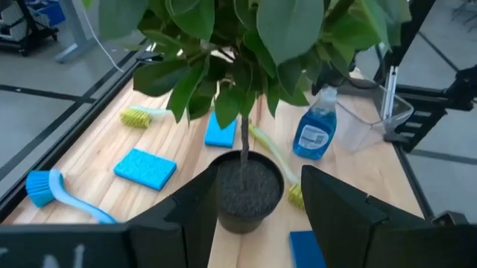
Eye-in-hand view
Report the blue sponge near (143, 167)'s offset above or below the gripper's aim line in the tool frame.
162 mm down
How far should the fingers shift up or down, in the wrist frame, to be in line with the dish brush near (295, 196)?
194 mm down
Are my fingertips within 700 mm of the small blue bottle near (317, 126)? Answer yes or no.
yes
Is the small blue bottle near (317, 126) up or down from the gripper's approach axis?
down
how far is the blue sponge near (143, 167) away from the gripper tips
412 mm
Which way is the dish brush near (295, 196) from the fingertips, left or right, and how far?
87 mm to the right
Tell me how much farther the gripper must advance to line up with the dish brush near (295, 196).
273 mm
